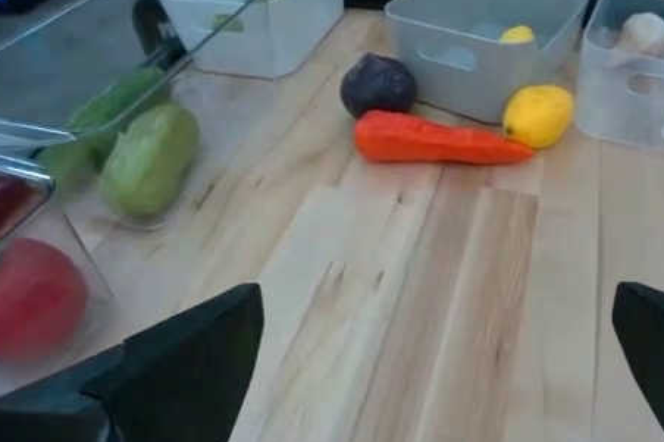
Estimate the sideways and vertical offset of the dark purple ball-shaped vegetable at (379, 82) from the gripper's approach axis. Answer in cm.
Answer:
You'd move 2.4 cm to the left and 3.2 cm up.
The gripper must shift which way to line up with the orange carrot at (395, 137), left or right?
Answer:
Left!
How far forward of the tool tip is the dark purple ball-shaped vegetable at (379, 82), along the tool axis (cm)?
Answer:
That'd be 31.5 cm.
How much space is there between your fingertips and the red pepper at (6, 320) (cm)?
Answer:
About 25.4 cm straight-line.
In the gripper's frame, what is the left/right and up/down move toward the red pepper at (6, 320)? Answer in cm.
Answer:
In the gripper's own frame, pointing the fingers straight at the red pepper at (6, 320) calls for a shift of 21.3 cm to the left and 7.5 cm down.
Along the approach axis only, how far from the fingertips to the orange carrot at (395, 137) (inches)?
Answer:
Roughly 11.1 in.
